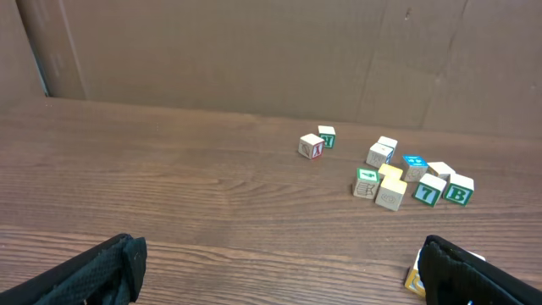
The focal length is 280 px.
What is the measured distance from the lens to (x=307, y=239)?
317mm

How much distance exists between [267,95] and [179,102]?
205 millimetres

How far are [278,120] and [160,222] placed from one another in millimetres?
351

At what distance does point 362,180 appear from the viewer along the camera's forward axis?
380 millimetres

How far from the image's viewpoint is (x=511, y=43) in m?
0.520

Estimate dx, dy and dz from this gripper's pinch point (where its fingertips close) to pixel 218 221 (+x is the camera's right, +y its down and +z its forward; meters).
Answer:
(-0.064, 0.048, 0.236)

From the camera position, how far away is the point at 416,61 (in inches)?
21.50

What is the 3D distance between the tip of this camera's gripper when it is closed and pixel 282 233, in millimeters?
235

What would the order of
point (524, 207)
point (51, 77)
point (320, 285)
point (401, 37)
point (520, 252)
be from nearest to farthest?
point (320, 285), point (520, 252), point (524, 207), point (401, 37), point (51, 77)

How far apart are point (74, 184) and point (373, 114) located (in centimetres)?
56.2

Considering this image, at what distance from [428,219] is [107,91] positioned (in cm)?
69.5

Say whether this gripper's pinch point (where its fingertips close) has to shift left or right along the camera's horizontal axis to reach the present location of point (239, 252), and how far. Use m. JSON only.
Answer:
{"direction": "left", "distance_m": 0.034}

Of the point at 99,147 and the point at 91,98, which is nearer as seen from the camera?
the point at 99,147

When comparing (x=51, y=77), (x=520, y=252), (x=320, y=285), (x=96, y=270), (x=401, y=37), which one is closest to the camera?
(x=96, y=270)

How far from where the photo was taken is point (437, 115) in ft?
1.966

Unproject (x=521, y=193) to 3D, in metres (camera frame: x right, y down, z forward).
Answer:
(0.392, 0.063, 0.428)

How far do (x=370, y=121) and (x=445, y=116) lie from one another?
0.529 ft

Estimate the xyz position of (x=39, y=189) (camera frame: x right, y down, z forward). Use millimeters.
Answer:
(-303, 47, 354)

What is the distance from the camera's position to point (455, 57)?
0.537 m

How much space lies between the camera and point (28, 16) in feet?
1.873

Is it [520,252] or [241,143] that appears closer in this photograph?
[520,252]

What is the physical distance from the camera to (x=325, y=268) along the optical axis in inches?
11.21

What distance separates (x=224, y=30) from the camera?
54.7cm

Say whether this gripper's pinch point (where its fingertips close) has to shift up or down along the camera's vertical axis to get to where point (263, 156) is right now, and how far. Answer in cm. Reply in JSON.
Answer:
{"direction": "up", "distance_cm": 2.9}

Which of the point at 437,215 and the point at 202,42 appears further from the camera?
the point at 202,42

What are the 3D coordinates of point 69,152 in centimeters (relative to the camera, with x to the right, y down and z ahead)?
(-32.2, -0.1, 43.4)

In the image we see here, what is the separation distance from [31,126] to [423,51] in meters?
0.754
